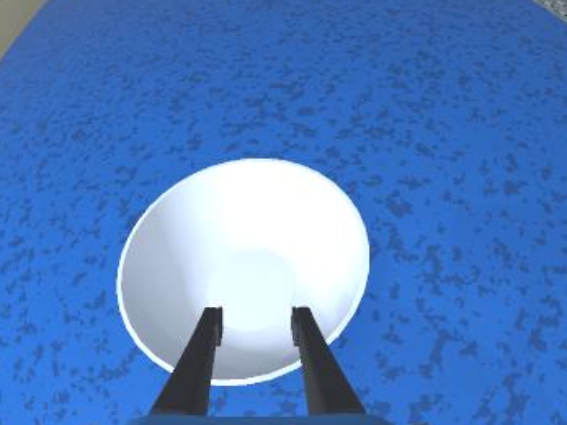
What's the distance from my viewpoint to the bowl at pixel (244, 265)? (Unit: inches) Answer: 10.3 in.
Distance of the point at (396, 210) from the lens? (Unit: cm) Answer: 27.6 cm.
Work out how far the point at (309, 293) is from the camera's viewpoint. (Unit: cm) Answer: 24.2 cm.
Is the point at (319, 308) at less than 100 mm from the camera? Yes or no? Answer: No.
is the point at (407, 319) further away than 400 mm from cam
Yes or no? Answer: No.
